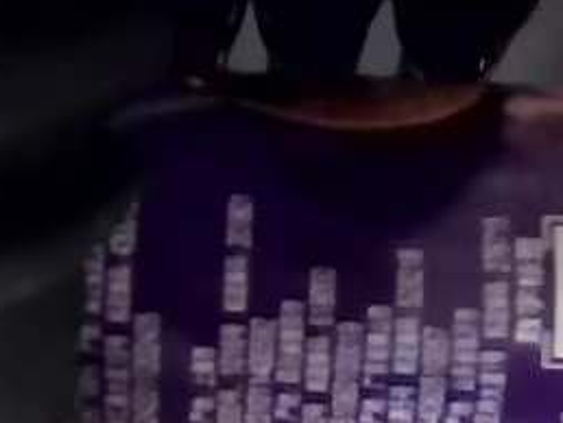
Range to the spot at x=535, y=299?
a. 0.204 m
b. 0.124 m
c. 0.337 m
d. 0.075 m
d
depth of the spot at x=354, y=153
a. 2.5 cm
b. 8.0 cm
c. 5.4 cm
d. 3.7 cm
b
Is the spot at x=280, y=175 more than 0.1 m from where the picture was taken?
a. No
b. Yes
a
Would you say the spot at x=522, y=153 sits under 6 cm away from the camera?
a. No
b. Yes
a
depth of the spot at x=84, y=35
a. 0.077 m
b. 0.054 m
b
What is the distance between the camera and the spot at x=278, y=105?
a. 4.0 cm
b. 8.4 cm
b
